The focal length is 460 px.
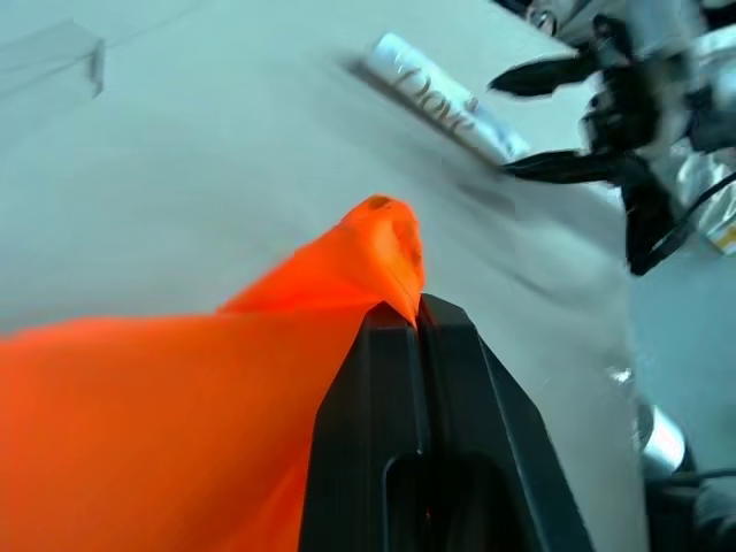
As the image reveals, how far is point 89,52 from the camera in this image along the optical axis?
0.264 m

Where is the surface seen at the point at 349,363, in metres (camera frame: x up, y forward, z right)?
(-0.014, 0.071, -0.003)

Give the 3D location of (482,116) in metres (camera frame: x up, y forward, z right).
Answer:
(0.129, 0.362, 0.091)

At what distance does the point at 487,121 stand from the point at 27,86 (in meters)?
0.303

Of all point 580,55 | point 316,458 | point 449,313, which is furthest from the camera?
point 580,55

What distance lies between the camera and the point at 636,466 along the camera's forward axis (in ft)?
0.800

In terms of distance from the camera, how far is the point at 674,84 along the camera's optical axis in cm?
27.1

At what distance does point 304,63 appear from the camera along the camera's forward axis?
34.1 cm

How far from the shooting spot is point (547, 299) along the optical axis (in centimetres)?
29.2

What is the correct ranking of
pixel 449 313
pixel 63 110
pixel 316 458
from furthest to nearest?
pixel 63 110, pixel 449 313, pixel 316 458

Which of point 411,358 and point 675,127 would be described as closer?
point 411,358

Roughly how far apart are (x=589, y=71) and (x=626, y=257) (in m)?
0.147

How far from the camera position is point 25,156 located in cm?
20.9

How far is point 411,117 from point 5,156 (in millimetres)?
260

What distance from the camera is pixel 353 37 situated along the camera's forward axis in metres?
0.396

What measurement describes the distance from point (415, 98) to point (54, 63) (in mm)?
240

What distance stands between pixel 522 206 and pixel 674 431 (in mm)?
244

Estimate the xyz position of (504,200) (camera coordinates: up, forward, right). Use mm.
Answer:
(57, 337, 101)

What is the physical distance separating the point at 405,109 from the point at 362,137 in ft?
0.214

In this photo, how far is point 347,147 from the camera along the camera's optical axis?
302 millimetres

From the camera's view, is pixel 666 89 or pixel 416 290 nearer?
pixel 416 290

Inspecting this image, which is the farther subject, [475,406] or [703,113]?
[703,113]

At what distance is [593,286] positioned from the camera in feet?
1.049
